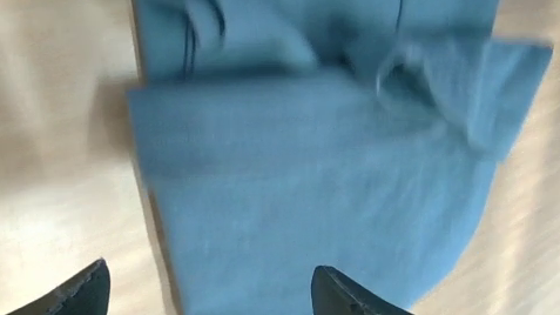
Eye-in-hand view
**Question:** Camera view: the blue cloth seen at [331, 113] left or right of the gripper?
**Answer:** right

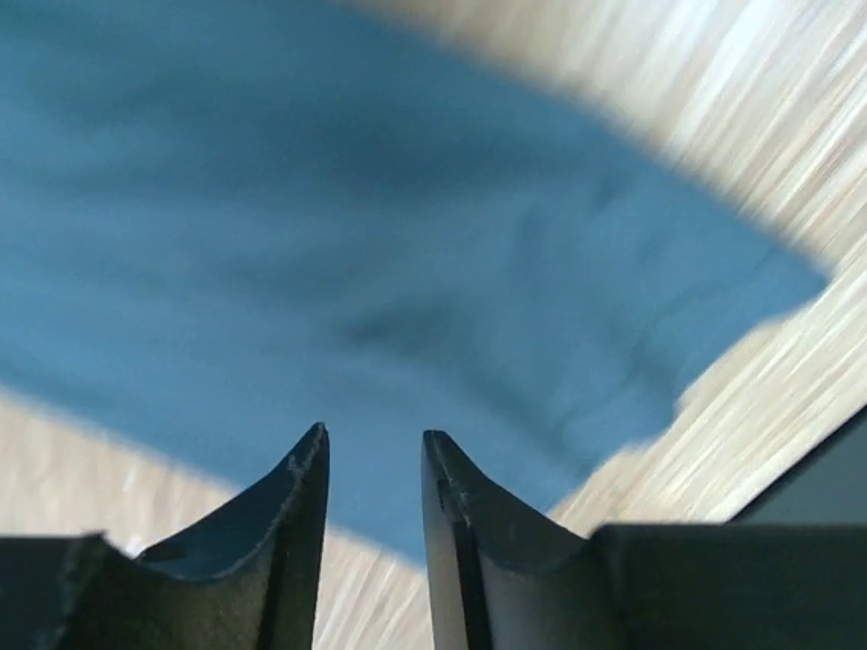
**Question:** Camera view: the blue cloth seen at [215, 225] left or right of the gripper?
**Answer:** left

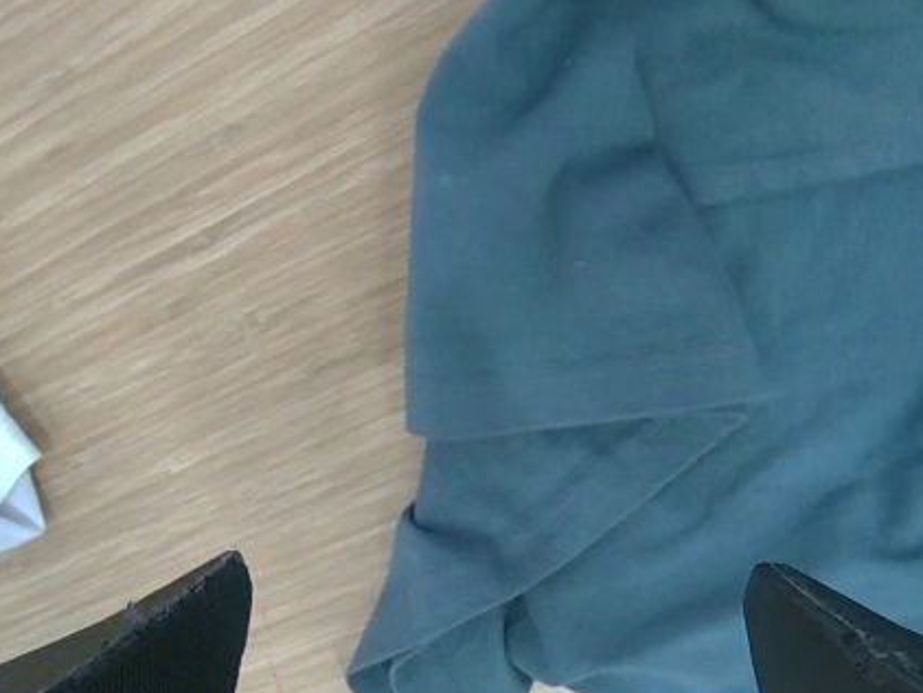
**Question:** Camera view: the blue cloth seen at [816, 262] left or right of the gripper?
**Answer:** right

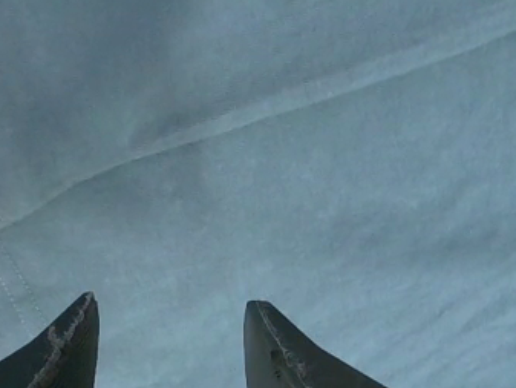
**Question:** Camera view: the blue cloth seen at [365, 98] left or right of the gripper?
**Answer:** right

